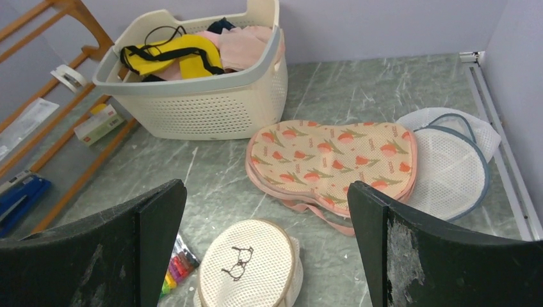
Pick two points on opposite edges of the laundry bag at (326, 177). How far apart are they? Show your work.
Actual span ≈ 28.9 cm
Edges: (248, 175), (414, 180)
Span in the image = √((414 − 248)² + (180 − 175)²) = 166 px
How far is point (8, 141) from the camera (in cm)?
54.9
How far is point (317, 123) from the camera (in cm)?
58.9
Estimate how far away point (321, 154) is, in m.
0.54
